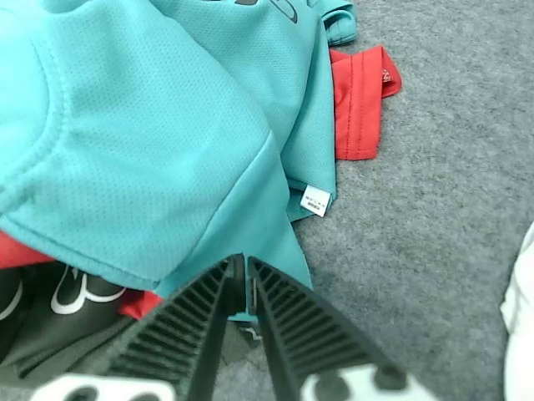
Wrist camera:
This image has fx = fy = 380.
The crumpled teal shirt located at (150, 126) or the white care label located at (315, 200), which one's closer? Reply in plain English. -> Checking the white care label located at (315, 200) against the crumpled teal shirt located at (150, 126), the one with less depth is the crumpled teal shirt.
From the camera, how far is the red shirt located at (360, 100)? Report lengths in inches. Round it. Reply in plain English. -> From the viewpoint of this photo, the red shirt located at (360, 100) is 8 in away.
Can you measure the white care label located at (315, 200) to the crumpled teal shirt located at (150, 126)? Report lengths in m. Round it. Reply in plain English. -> The distance from the white care label located at (315, 200) to the crumpled teal shirt located at (150, 126) is 0.10 m.
